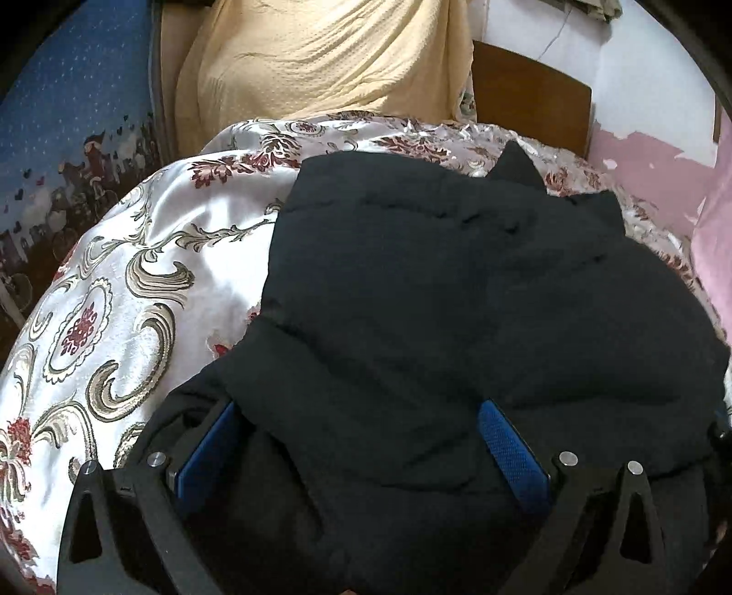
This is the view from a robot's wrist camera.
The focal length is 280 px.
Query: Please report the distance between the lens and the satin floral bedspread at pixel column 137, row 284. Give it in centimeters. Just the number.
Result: 14.2
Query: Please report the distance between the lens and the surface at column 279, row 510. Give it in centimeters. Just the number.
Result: 7.6
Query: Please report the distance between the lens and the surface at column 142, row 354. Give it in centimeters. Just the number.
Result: 11.6
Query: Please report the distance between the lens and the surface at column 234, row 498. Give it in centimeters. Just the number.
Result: 7.2
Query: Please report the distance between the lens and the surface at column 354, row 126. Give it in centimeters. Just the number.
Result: 47.2
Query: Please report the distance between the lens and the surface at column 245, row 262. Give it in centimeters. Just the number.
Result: 19.7
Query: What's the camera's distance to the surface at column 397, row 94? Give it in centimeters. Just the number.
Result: 73.1
